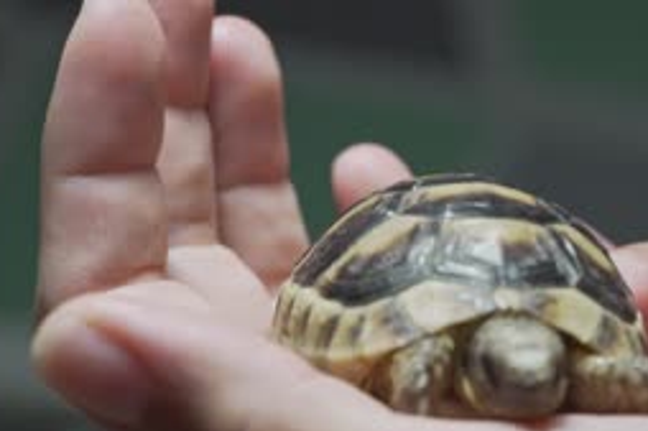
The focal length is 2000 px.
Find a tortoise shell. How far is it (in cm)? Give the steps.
Location: (450, 274)
Endpoints: (281, 289), (613, 263)
Size in pixels = √((613 − 281)² + (289 − 263)²) = 333 px
Physical size ≈ 4.2 cm
Distance from the camera = focal length × physical size / size in pixels = 2000 × 4.2 / 333 = 25.2 cm
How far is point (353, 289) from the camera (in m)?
0.25
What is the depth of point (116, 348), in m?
0.20
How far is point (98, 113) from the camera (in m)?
0.24
